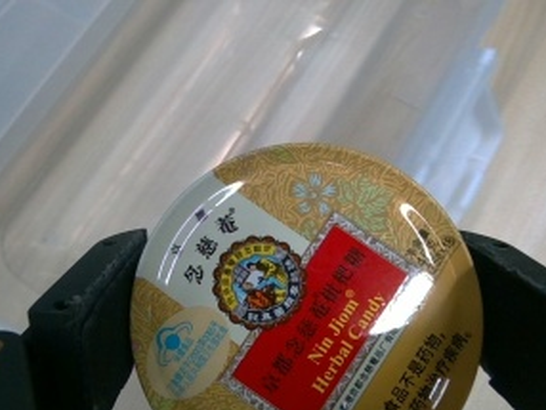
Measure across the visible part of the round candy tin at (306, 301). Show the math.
Real size ≈ 6.7 cm
Edge pixels: (132, 301), (480, 301)
Apparent size = 480 − 132 = 348 px
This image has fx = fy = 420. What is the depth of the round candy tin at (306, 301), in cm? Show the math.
Depth = focal length × real size / apparent size = 420 × 6.7 / 348 = 8.1 cm
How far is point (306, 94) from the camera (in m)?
0.260
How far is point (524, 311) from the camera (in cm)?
7.5
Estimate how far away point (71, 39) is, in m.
0.277
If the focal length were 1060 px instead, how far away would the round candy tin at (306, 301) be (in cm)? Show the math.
Depth = focal length × real size / apparent size = 1060 × 6.7 / 348 = 20.4 cm
